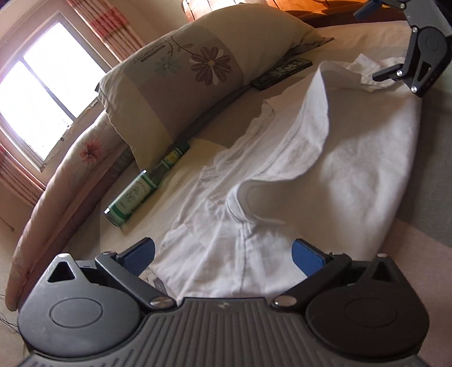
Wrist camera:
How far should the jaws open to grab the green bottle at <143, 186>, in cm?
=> About 5 cm.
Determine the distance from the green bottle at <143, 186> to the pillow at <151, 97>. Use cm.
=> About 21 cm.
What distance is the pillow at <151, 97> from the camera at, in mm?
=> About 433 mm.
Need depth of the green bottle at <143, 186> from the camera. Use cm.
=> About 42 cm.
